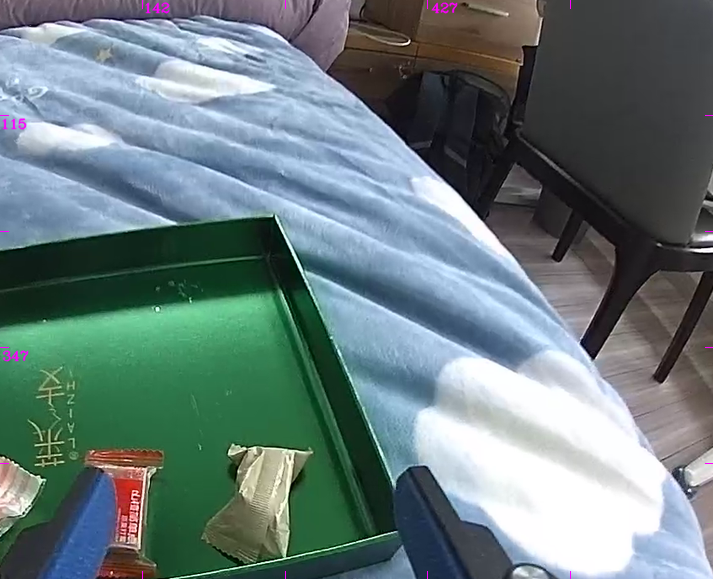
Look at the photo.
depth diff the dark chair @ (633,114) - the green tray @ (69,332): 46.0 centimeters
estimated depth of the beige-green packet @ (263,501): 19.7 centimeters
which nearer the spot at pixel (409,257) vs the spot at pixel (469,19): the spot at pixel (409,257)
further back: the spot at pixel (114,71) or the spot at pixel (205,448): the spot at pixel (114,71)
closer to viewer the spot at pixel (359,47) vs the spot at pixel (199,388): the spot at pixel (199,388)
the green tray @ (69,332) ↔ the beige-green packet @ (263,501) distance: 15.9 centimeters
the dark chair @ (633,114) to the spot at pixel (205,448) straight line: 81.3 centimeters
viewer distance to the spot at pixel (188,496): 21.0 centimeters
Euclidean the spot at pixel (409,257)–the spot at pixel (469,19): 143.7 centimeters
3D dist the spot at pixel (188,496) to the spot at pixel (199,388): 6.4 centimeters
